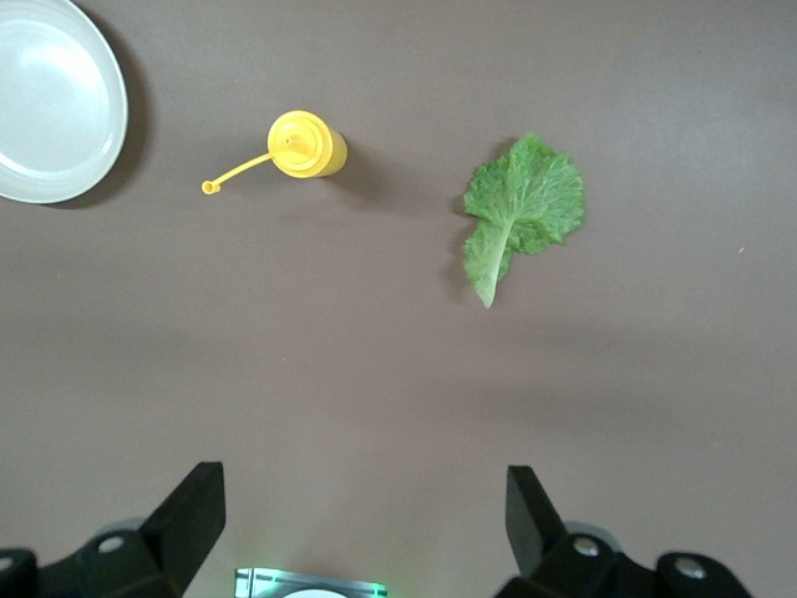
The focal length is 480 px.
### Using pixel coordinates with the origin at the top-left corner, does the lettuce leaf @ (523,212) have a smaller x value than the yellow squeeze bottle @ (304,142)?
No

### Do you agree or disagree: the gripper isn't to the right of the yellow squeeze bottle @ (304,142) in the wrist camera image.
Disagree

### If I tell the robot to shift its gripper leftward in the camera frame, will that help it reach the lettuce leaf @ (523,212)?
No

